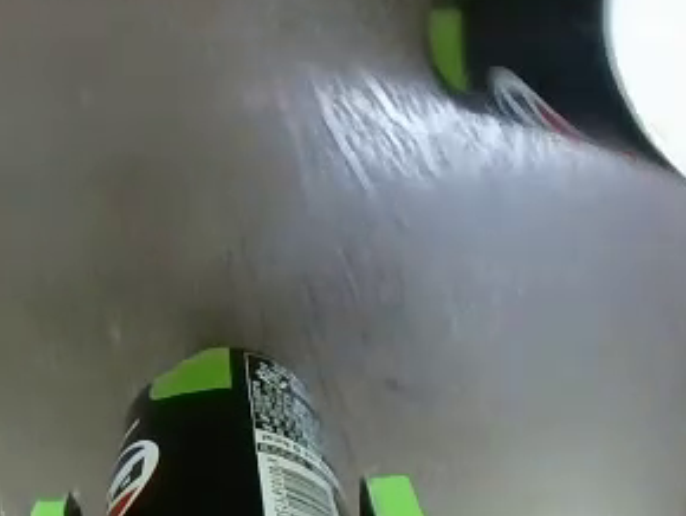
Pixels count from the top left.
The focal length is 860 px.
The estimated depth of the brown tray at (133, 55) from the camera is 8.8 inches.
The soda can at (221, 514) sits 4.8 inches from the camera.
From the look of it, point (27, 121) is 8.8 inches from the camera.
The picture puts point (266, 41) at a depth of 9.0 inches.
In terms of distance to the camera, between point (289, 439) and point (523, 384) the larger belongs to point (523, 384).
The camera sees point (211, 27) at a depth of 8.9 inches.
